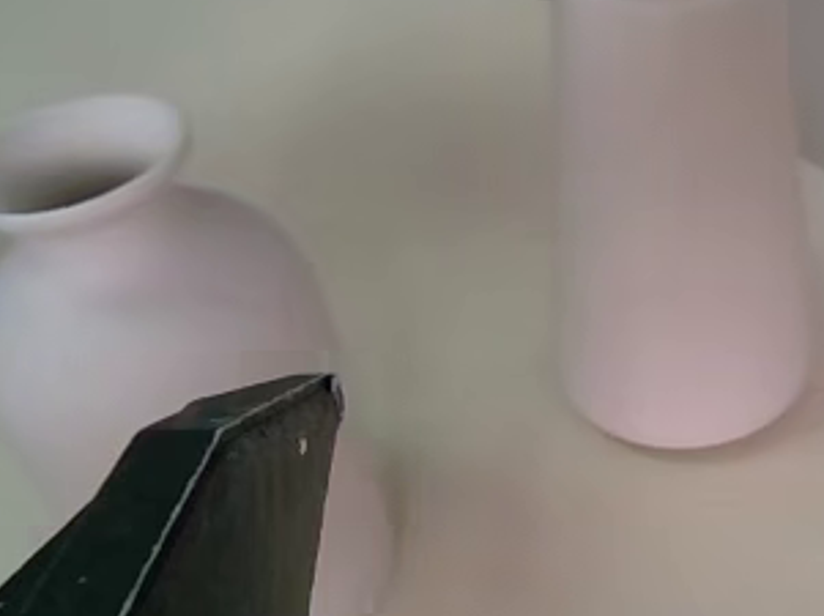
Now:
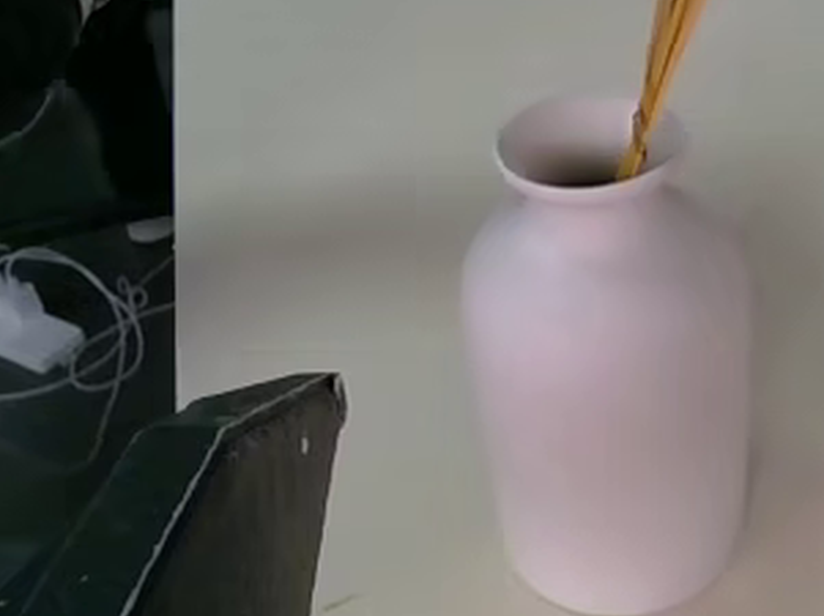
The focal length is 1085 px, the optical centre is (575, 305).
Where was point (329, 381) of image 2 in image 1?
on the gripper
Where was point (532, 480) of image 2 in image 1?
hidden
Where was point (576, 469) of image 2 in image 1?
hidden
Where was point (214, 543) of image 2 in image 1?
on the gripper
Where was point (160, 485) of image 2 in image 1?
on the gripper
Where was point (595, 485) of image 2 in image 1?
hidden
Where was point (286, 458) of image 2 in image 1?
on the gripper
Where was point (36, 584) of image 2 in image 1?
on the gripper
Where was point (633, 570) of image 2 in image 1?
out of view
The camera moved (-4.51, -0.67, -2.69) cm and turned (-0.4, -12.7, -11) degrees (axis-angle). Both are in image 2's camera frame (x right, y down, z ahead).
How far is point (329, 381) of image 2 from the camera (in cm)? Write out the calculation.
In image 1: it moves with the camera, so can't triangulate
Depth by eye ≈ 10.5 cm
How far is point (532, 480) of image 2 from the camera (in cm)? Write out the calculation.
In image 1: hidden, so can't triangulate
Depth by eye ≈ 28.5 cm
